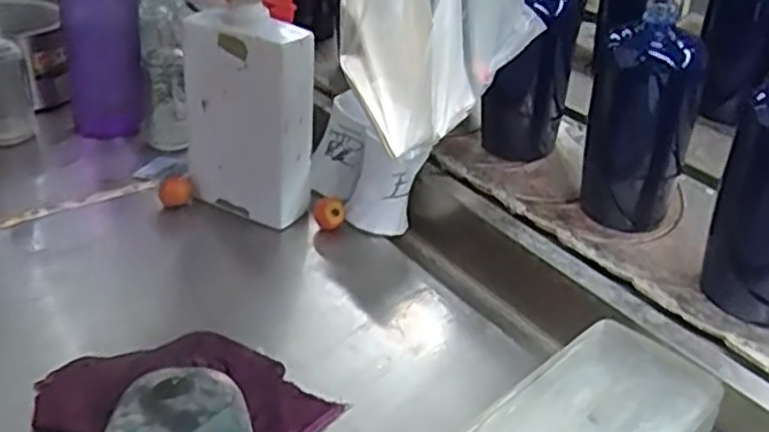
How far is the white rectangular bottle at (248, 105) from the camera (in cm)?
67.2
